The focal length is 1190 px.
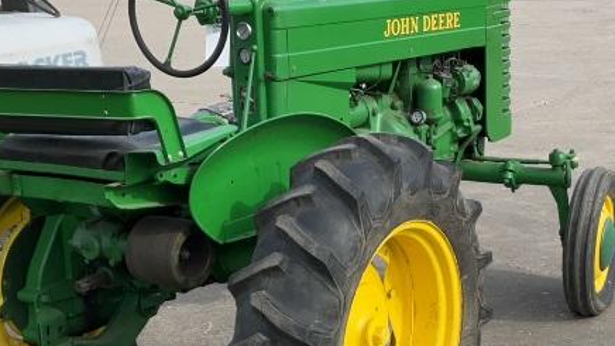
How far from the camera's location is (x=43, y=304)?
14.2 ft

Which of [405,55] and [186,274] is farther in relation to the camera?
[405,55]

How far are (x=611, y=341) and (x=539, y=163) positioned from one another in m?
0.98

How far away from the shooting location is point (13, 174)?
4073 millimetres

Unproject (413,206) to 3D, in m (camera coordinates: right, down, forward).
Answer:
(0.34, 0.11, 3.77)

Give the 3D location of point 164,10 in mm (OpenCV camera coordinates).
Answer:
(-2445, -2777, 20935)

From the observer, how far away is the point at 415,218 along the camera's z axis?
380 centimetres

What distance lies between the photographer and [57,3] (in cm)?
2220

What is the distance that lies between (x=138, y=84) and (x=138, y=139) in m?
0.19

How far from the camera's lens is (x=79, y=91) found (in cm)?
367

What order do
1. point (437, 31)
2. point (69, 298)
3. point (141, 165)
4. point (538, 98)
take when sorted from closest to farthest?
point (141, 165) → point (69, 298) → point (437, 31) → point (538, 98)

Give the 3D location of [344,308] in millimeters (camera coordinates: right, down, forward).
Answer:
(109, 393, 3445)

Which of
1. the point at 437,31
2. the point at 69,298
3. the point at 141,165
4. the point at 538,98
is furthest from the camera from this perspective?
the point at 538,98

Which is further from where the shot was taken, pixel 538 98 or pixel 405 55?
pixel 538 98

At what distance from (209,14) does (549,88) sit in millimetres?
8578

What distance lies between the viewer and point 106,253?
4.15 metres

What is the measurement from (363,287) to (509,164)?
227cm

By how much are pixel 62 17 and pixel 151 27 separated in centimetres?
1154

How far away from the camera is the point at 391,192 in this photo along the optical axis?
11.9 ft

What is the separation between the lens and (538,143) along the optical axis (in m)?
9.86

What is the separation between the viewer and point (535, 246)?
7.00m

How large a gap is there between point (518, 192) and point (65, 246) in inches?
183

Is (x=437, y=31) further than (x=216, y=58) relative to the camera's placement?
Yes
